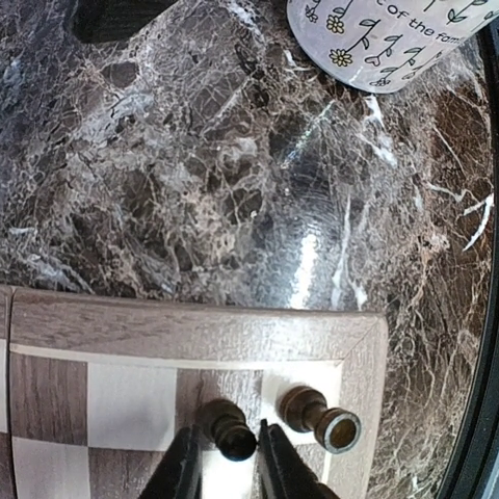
<question>How far in front of the tool tip does the mug sit along the gripper's pointing direction, ignoring sideways offset?</question>
<answer>approx. 9.7 cm</answer>
<question>Say the move that gets the fingers lined up with the mug.</question>
<answer>right 6.5 cm, then up 11.8 cm</answer>
